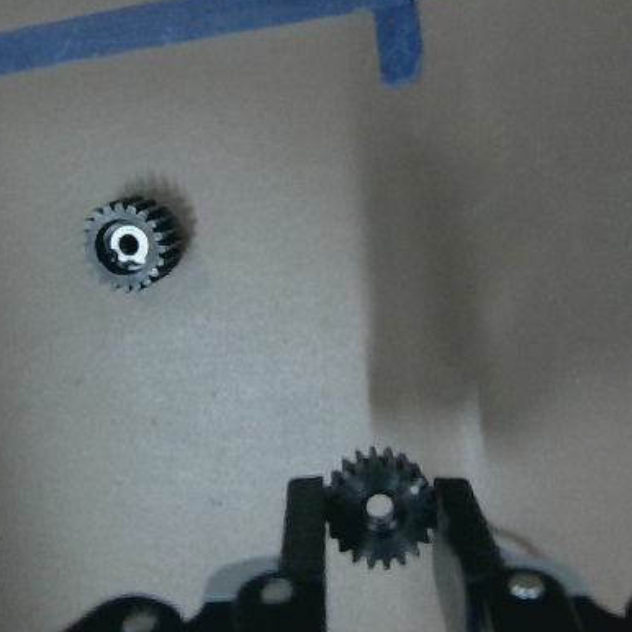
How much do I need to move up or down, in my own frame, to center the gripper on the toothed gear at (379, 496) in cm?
up 0.7
